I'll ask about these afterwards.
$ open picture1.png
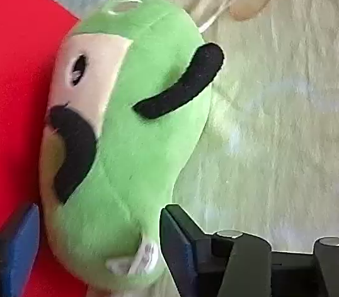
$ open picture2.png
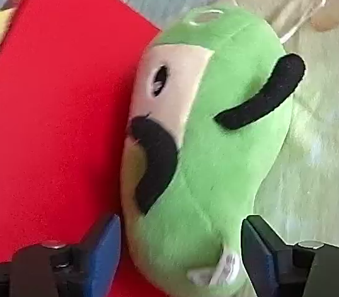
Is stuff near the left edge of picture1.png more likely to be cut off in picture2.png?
No.
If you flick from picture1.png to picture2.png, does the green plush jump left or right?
Right.
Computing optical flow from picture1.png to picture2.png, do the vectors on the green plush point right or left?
Right.
